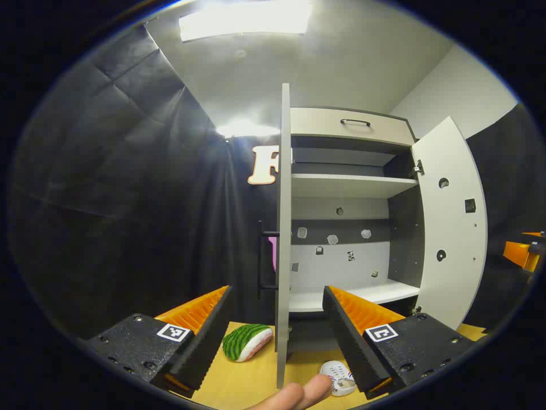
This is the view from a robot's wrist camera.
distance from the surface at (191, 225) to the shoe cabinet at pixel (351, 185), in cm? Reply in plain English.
It comes to 68.4 cm.
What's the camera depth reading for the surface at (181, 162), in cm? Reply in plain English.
Approximately 68.8 cm.
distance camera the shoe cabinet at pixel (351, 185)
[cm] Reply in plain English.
Depth: 60.1 cm.
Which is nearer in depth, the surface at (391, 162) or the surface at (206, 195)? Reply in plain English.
Going with the surface at (391, 162).
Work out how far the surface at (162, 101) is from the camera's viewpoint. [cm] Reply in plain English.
53.2 cm from the camera.
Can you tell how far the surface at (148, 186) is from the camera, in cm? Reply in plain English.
Close to 49.9 cm.
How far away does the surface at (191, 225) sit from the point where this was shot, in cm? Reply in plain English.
About 75.2 cm.
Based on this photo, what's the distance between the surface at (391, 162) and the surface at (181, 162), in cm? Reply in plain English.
It comes to 94.5 cm.
